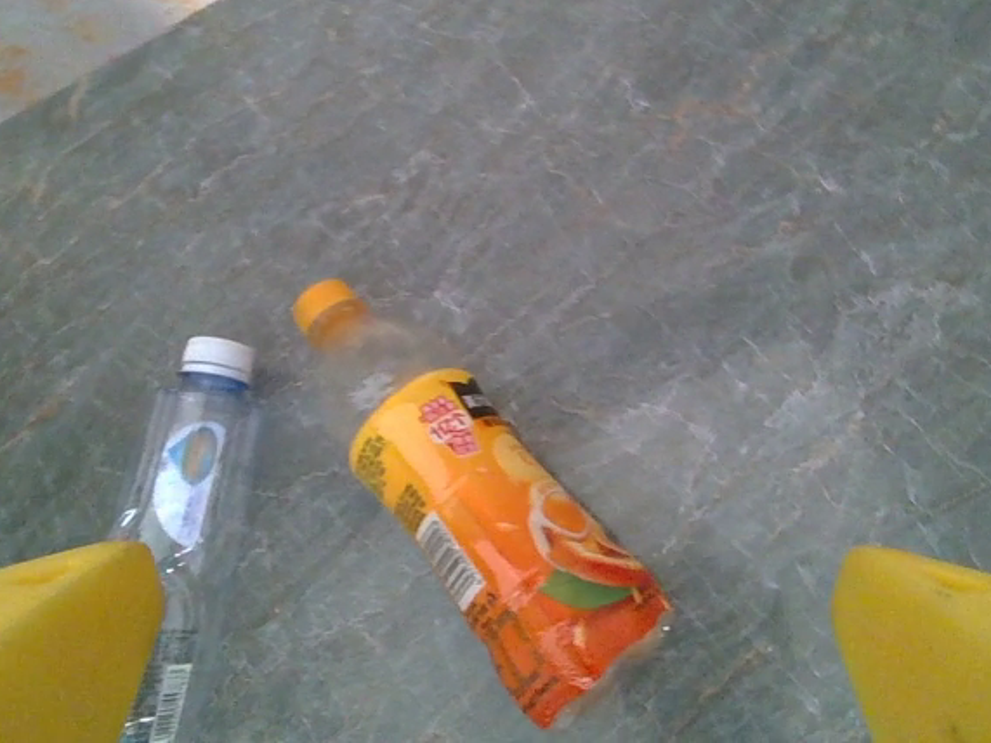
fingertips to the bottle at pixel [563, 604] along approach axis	3.5in
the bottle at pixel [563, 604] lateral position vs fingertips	0.9in right
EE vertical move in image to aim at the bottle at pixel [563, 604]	Down
